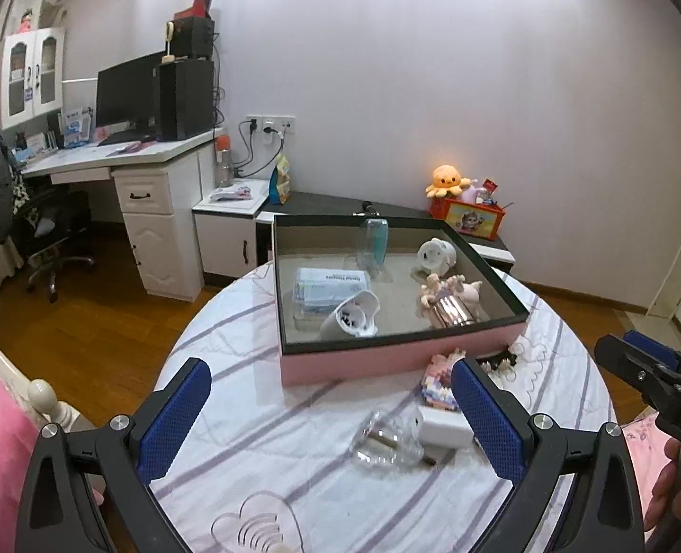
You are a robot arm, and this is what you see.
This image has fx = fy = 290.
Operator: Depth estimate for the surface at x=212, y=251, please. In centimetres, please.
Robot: 127.4
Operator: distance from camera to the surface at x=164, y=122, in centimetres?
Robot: 94.7
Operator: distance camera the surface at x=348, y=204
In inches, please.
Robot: 54.8
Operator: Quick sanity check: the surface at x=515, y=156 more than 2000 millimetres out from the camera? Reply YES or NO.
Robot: NO
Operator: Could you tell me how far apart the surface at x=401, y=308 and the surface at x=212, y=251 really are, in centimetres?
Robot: 114.8
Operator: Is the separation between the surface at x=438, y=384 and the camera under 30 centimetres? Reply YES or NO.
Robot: YES
